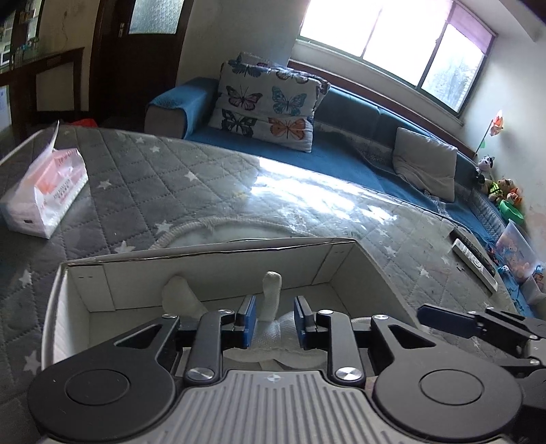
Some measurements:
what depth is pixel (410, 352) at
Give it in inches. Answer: Around 2.5in.
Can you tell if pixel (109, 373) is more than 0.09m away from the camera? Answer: Nope.
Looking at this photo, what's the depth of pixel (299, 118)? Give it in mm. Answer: Around 1367mm.
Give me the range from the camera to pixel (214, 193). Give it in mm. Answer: Around 360mm.
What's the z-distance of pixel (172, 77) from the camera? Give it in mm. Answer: Around 1513mm.
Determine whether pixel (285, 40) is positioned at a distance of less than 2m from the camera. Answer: Yep.
